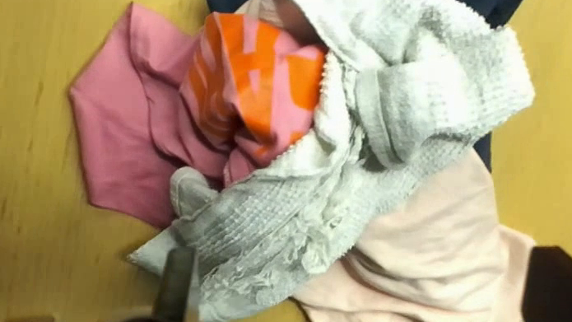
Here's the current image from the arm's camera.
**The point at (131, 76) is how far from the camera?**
Approximately 440 millimetres

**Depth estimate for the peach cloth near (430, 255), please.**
Approximately 460 millimetres

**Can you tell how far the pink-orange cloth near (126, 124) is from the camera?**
Approximately 442 millimetres

